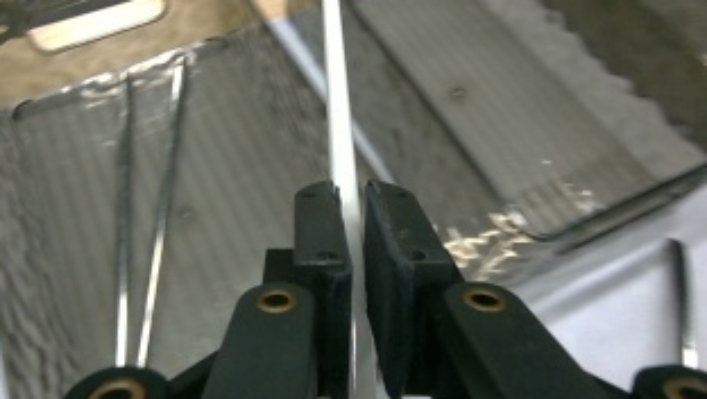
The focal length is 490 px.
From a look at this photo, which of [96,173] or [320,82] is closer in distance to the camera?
[96,173]

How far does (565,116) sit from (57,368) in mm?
324

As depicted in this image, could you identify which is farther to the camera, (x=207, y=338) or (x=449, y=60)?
(x=449, y=60)

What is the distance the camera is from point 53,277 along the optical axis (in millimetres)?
240

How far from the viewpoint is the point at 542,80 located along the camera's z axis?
353 mm

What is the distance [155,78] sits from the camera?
323 millimetres

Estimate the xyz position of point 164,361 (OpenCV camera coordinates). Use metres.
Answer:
(-0.091, 0.078, 0.230)

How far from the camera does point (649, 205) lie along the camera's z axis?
0.734 ft

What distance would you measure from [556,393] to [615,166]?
0.304 metres

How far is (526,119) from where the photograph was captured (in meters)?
0.333

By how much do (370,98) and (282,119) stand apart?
0.054 meters

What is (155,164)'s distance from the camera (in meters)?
0.287

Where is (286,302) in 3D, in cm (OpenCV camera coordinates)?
(-0.9, 1.4, 6.8)

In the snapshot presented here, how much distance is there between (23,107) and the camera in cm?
30.0

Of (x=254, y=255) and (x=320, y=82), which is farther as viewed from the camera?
(x=320, y=82)

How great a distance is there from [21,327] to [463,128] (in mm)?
264

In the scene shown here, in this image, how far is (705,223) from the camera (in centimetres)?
30.6

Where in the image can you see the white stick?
(336, 109)
